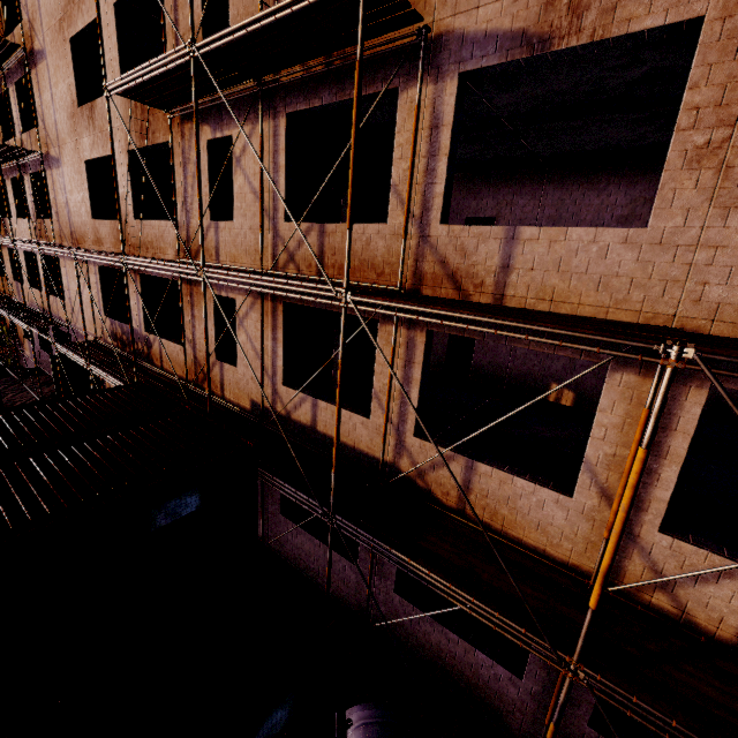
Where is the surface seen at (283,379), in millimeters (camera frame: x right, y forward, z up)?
(-2252, 9672, -287)

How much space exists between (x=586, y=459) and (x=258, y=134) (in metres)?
9.44

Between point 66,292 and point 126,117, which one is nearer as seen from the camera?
point 126,117

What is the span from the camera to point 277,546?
1124 cm

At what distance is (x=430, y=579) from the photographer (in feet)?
18.3

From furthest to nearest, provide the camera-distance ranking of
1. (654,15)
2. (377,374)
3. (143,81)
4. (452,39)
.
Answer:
(143,81), (377,374), (452,39), (654,15)

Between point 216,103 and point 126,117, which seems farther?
point 126,117

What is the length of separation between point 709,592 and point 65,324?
2567 cm

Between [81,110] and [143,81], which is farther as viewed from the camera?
[81,110]

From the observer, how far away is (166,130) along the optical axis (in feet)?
35.4

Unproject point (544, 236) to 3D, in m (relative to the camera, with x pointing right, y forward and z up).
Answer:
(2.57, 5.38, 1.93)

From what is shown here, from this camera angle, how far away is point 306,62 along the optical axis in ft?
24.2

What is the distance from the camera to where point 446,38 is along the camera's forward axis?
570 cm

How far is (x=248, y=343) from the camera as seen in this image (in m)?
10.2

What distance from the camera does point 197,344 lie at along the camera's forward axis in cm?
1193

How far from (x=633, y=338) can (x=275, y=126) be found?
828 cm

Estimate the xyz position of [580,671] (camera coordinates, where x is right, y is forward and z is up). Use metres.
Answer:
(2.54, 4.44, -3.64)

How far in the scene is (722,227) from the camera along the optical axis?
4270mm

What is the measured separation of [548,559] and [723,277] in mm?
4829

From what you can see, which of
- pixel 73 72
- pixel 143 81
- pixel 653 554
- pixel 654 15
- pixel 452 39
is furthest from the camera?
pixel 73 72

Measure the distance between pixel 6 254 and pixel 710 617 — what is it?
3748 cm

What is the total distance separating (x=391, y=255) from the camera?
6.99 metres

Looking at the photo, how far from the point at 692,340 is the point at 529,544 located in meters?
4.30
